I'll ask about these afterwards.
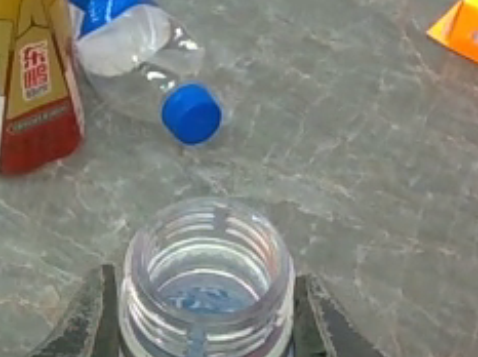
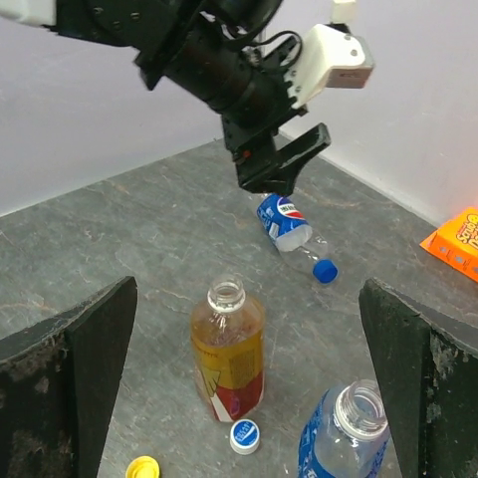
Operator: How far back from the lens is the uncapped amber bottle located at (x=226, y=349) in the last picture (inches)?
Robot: Measured from the camera, the uncapped amber bottle located at (x=226, y=349) in the last picture is 13.0 inches away.
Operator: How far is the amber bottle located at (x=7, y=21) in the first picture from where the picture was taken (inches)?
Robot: The depth of the amber bottle located at (x=7, y=21) in the first picture is 14.7 inches.
